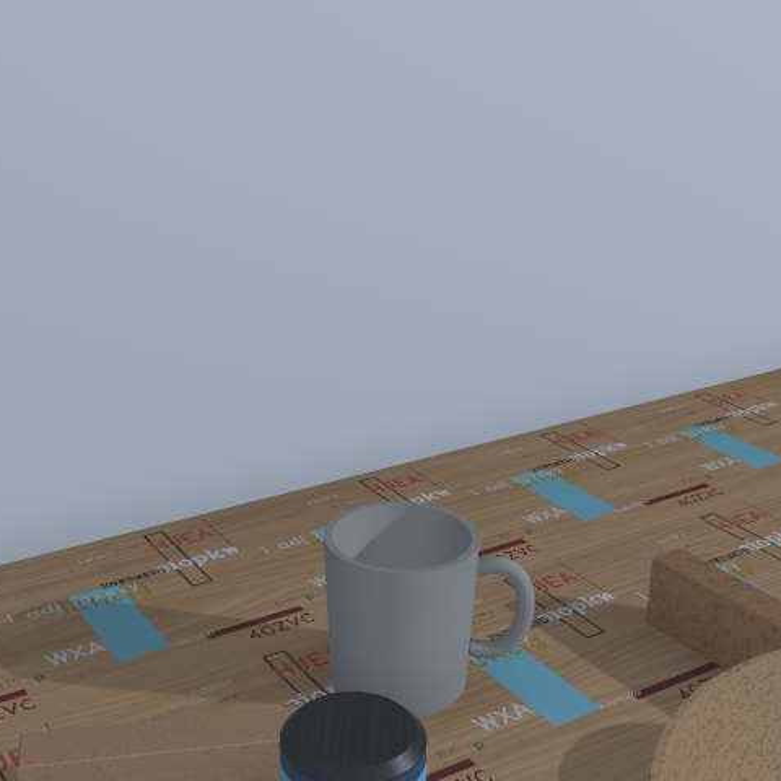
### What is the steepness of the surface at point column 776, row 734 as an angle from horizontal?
83°

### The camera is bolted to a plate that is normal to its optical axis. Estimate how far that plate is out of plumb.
21°

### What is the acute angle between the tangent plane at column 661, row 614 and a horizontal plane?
90°

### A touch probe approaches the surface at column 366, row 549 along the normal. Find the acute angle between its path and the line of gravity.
88°

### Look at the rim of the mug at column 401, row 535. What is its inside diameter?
8 centimetres

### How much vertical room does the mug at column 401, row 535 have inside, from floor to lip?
9 centimetres

